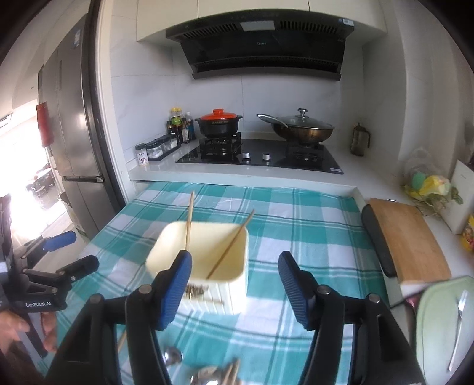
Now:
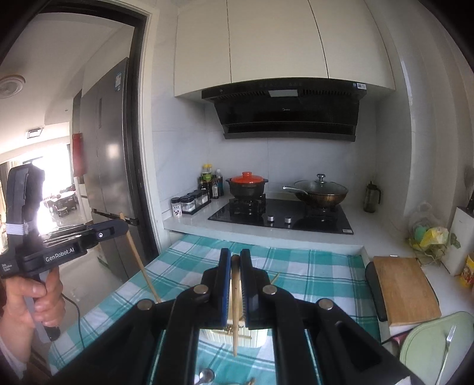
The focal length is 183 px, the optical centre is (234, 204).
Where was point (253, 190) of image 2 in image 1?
[225, 127]
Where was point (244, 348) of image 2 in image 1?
[218, 316]
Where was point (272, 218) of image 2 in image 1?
[247, 155]
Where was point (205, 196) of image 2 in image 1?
[174, 140]
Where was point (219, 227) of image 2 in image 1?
[188, 169]
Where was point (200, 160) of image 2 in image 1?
[168, 105]
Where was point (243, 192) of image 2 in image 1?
[214, 129]
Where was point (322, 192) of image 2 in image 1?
[304, 125]
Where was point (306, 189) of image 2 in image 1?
[286, 122]
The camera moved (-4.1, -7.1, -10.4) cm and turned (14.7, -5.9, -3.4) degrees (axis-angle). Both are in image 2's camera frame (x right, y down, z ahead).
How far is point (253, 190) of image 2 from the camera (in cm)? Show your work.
Same point in image 1: (225, 127)
Lens distortion: too large to triangulate
Depth ≈ 100.3 cm
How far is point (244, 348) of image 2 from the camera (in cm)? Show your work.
Same point in image 1: (218, 316)
Lens distortion: too large to triangulate
Depth ≈ 34.2 cm
